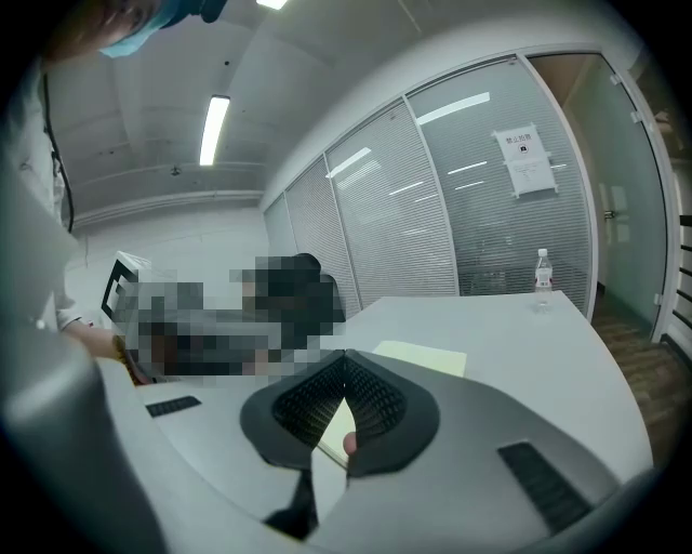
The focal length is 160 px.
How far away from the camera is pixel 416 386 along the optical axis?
0.062 m

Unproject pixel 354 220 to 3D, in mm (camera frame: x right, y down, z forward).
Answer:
(73, -582, 1704)

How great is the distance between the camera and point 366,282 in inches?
70.49

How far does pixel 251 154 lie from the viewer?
2550 mm

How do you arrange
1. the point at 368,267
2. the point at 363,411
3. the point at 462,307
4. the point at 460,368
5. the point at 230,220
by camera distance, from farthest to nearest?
the point at 230,220, the point at 368,267, the point at 462,307, the point at 460,368, the point at 363,411

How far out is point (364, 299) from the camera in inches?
72.81

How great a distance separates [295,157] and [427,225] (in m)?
2.206

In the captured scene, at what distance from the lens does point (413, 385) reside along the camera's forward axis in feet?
0.207

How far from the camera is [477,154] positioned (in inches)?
32.28

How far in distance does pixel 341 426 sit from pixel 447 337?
43.2 centimetres

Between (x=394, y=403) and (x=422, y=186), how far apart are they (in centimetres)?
146.4

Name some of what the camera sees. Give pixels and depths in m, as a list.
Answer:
- book [425, 355]: 0.352 m

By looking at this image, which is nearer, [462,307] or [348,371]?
[348,371]

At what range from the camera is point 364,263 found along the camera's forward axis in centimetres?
173.6

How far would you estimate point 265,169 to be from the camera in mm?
2834

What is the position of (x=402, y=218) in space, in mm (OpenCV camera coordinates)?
(482, -492, 1346)

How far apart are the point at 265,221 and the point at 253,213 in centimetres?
36.4

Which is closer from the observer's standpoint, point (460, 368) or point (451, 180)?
point (460, 368)
